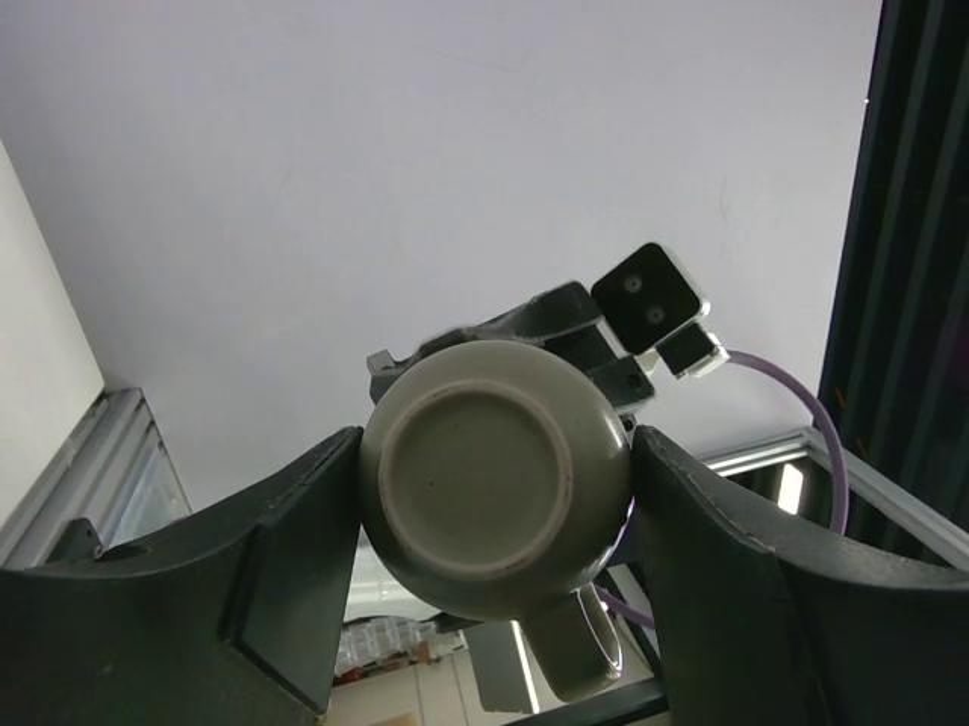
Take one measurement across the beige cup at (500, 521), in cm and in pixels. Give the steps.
Real size ≈ 5.5 cm
Edge pixels: (364, 521), (626, 521)
Apparent size = 626 - 364 = 262 px
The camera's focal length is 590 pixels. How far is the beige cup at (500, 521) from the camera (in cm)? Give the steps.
Depth = focal length * real size / apparent size = 590 * 5.5 / 262 = 12.4 cm
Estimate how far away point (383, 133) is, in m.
0.614
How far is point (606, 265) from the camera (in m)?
0.739
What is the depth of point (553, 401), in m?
0.121
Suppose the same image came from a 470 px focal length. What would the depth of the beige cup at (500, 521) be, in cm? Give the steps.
Depth = focal length * real size / apparent size = 470 * 5.5 / 262 = 9.9 cm
